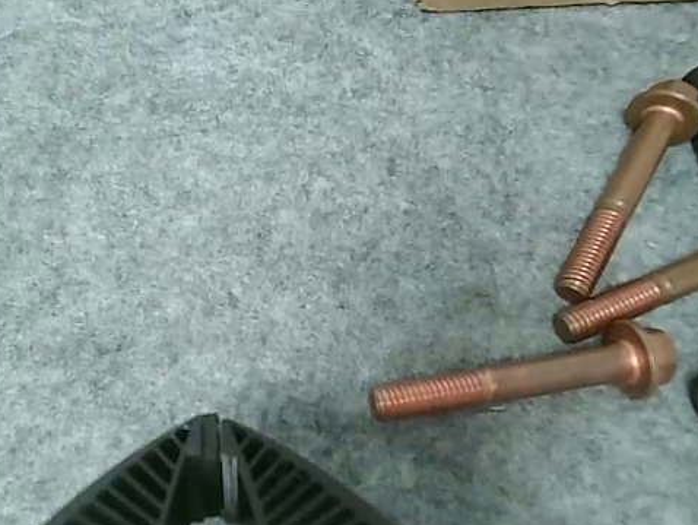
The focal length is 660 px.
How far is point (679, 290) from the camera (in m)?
0.177
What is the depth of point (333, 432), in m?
0.169
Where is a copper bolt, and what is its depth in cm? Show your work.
Position in the image: (665, 116)
Edges: (555, 281), (686, 84)
Size in pixels = sqrt((686 - 555)^2 + (281 - 84)^2) = 237 px
Real size: about 7.1 cm
Distance = focal length * real size / size in pixels = 660 * 7.1 / 237 = 19.8 cm
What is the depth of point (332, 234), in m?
0.189
